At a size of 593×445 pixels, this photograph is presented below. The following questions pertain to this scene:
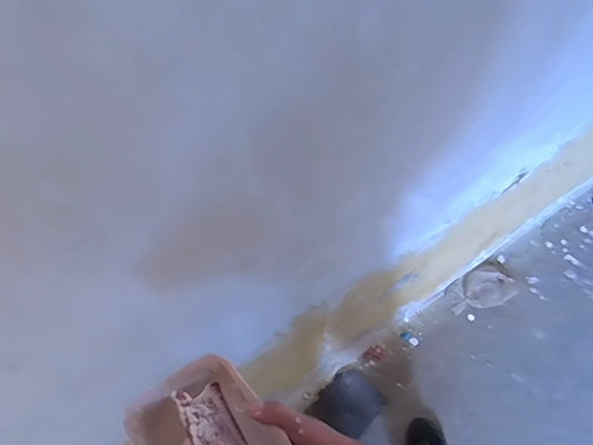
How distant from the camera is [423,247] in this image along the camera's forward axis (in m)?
1.202

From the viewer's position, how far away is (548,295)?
167.2cm

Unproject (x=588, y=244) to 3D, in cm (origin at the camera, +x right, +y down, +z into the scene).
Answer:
(98.8, 7.3, 176.7)

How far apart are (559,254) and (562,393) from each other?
45.8 centimetres

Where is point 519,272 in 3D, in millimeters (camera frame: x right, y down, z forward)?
(740, 168, 1728)

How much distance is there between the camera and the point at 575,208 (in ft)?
6.021

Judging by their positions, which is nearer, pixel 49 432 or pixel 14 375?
pixel 14 375

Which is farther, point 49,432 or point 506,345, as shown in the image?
point 506,345

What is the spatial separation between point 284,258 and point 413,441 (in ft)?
2.651

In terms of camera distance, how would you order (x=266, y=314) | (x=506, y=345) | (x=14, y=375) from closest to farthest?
(x=14, y=375), (x=266, y=314), (x=506, y=345)

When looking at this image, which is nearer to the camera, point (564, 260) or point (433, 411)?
point (433, 411)

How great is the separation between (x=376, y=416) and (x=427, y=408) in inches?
6.00

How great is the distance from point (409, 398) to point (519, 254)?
614 mm

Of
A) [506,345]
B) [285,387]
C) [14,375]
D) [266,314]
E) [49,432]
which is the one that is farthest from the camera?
[506,345]

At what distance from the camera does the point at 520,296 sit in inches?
64.78

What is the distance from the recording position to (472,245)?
4.983 feet

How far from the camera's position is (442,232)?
3.981ft

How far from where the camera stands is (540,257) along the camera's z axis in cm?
172.1

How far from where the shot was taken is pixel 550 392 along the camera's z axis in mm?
1538

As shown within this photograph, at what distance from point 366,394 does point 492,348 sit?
0.415 meters

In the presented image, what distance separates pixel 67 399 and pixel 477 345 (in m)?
1.233

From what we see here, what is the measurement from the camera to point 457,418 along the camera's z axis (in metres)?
1.493

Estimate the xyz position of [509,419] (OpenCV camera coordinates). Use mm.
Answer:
(609, 563, 1487)
